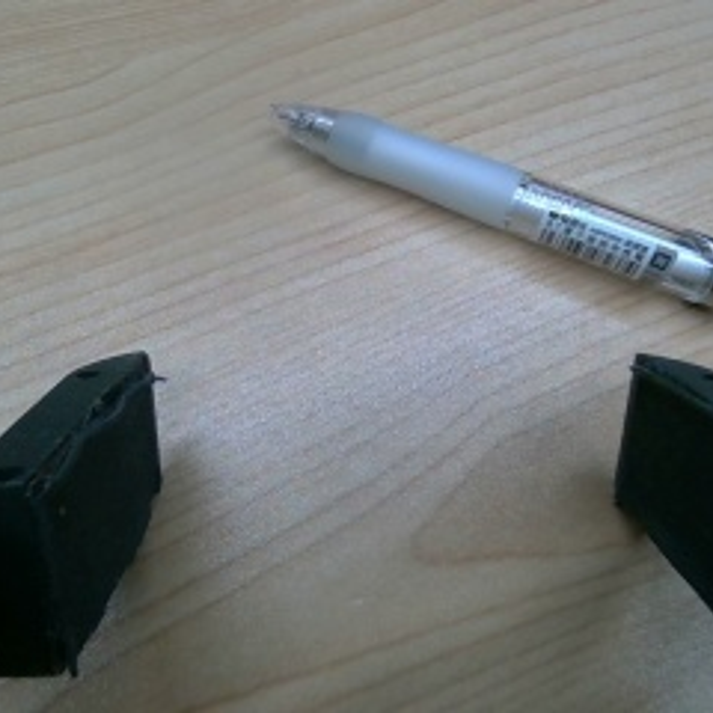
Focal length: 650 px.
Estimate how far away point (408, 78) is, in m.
0.151
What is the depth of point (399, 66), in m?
0.153
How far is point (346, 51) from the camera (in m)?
0.156
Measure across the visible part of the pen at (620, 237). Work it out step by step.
True size: about 1.2 cm
Opposite edges: (608, 270), (630, 211)
Apparent size = sqrt((630 - 608)^2 + (270 - 211)^2) = 63 px
